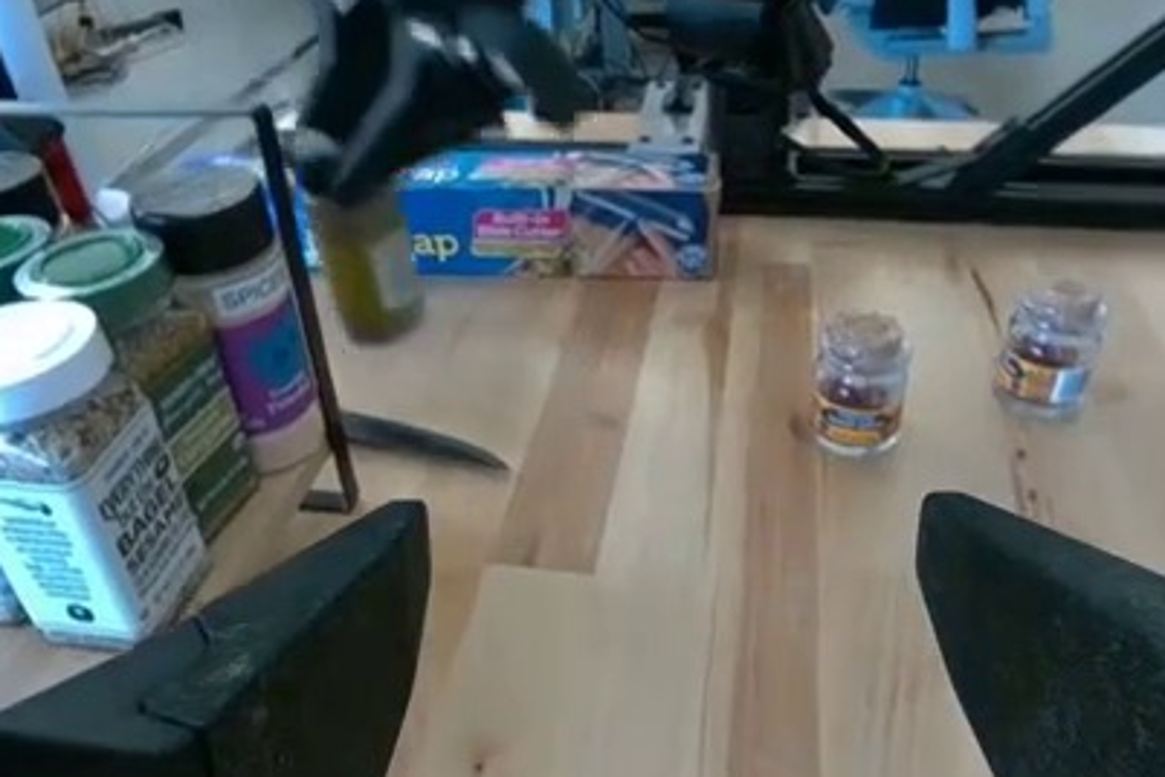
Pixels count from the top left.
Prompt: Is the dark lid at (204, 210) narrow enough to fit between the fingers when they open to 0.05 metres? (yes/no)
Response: yes

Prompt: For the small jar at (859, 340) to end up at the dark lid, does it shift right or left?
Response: left

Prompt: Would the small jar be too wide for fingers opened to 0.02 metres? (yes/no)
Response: yes

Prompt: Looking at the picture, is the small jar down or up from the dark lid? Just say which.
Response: down

